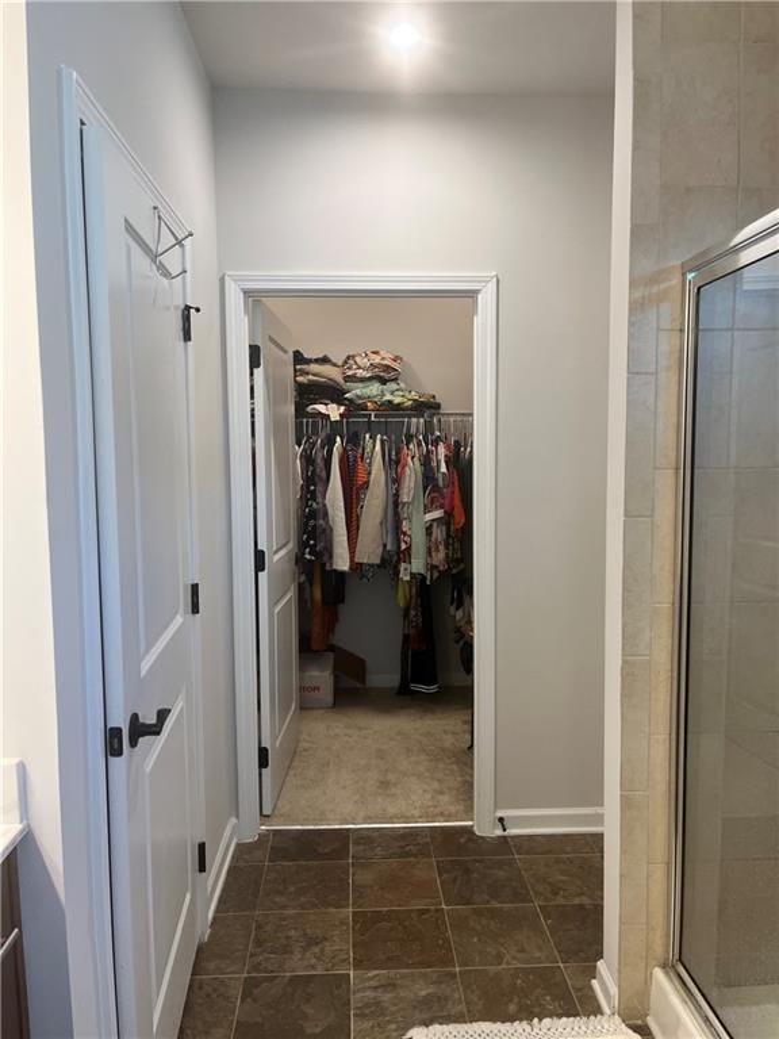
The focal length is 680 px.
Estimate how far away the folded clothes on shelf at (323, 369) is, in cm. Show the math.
Opposite edges: (294, 368), (343, 374)
True span ≈ 28.4 cm
Span in the image = √((343 − 294)² + (374 − 368)²) = 49 px
Depth = focal length × true span ÷ span in the image = 680 × 28.4 ÷ 49 = 394.1 cm
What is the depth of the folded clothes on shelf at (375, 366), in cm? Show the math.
Opposite edges: (341, 365), (402, 366)
True span ≈ 35.9 cm
Span in the image = √((402 − 341)² + (366 − 365)²) = 61 px
Depth = focal length × true span ÷ span in the image = 680 × 35.9 ÷ 61 = 400.2 cm
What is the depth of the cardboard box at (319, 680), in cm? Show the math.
Opposite edges: (316, 653), (317, 709)
True span ≈ 33.4 cm
Span in the image = √((317 − 316)² + (709 − 653)²) = 56 px
Depth = focal length × true span ÷ span in the image = 680 × 33.4 ÷ 56 = 405.6 cm
